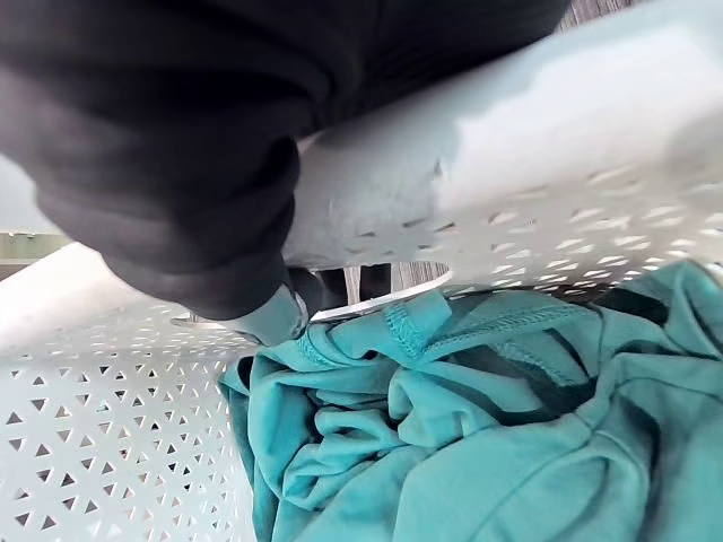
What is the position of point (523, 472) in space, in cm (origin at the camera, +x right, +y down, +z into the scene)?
(5.3, 5.8, 10.4)

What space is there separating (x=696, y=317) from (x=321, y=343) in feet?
0.43

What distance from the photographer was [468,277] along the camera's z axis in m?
0.11

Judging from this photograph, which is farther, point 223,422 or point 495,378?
point 223,422

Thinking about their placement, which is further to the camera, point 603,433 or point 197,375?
point 197,375

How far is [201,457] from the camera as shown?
21.3 cm

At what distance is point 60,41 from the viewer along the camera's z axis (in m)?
0.03

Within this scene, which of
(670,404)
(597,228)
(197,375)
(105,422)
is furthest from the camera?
(197,375)

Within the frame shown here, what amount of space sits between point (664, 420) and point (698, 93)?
10.1 centimetres

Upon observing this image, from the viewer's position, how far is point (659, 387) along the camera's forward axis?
10.7 cm

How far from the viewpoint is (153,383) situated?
193 mm

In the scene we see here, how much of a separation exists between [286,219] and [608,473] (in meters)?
0.12

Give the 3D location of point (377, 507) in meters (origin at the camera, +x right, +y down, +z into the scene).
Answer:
(0.010, 0.085, 0.130)

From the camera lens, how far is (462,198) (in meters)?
0.06

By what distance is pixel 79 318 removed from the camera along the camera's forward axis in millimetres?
107

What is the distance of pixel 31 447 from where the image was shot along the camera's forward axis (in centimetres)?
14.4

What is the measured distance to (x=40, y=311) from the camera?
0.354 ft

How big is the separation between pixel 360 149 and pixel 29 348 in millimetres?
158

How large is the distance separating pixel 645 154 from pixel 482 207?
25mm

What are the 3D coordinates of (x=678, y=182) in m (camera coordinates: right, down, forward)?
(0.060, -0.019, 0.062)

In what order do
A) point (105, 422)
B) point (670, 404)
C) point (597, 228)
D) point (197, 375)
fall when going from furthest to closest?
point (197, 375) → point (105, 422) → point (670, 404) → point (597, 228)

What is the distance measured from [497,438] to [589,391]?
41 mm

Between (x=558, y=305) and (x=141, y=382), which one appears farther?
(x=141, y=382)
